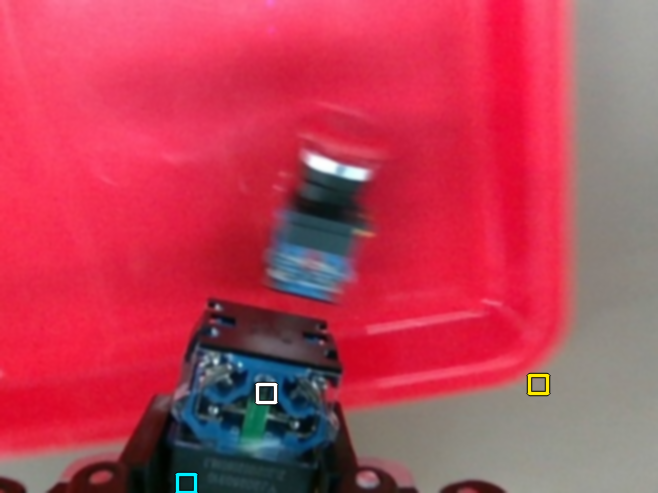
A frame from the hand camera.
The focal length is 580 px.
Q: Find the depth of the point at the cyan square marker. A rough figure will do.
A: That's 13 cm.
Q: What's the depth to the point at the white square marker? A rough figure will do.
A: It's about 13 cm away.
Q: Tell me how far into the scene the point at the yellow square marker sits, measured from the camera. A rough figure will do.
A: I'd say 33 cm.
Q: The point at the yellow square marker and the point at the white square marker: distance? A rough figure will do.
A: Around 24 cm.
